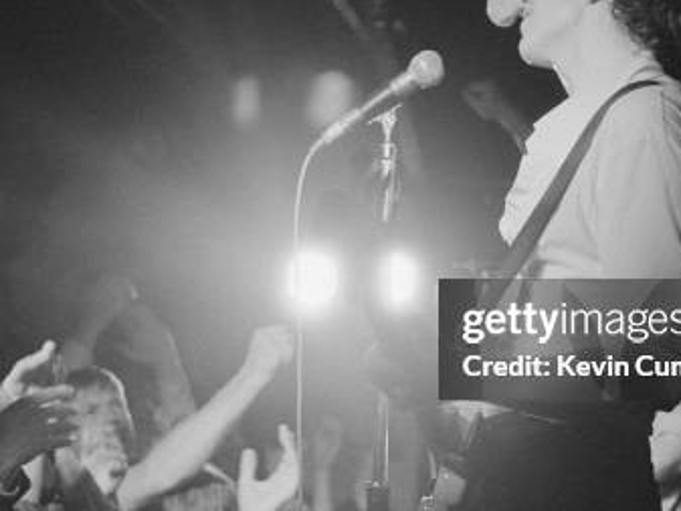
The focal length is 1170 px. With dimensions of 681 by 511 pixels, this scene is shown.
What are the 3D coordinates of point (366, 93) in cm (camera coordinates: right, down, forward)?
(11, -67, 482)

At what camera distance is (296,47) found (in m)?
4.75

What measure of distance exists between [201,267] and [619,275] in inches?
103

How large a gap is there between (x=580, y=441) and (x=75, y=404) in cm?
199

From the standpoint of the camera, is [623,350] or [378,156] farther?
[378,156]

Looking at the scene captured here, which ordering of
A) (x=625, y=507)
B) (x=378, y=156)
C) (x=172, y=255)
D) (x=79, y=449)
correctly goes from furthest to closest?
(x=172, y=255), (x=79, y=449), (x=378, y=156), (x=625, y=507)

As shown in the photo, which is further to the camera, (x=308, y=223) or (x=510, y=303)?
(x=308, y=223)

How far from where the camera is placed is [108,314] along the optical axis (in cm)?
390

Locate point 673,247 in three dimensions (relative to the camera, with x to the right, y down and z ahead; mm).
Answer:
(594, -15, 2090)

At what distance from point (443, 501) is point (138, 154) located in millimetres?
2288

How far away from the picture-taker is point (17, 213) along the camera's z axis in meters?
3.45

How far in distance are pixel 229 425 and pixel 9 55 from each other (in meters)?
1.65

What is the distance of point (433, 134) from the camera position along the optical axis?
4.83 m

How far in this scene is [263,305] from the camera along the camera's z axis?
455 cm

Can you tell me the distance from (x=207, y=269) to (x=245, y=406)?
1.79 ft

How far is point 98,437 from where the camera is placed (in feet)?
12.1

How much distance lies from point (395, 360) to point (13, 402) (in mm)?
1565

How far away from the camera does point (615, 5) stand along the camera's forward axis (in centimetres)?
242

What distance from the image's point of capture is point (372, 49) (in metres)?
4.72

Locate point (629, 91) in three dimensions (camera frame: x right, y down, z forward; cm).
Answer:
(54, -31, 218)

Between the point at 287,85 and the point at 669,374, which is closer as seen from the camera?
the point at 669,374

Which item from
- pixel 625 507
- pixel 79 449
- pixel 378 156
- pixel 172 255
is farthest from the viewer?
pixel 172 255

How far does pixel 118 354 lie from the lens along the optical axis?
3.95 m
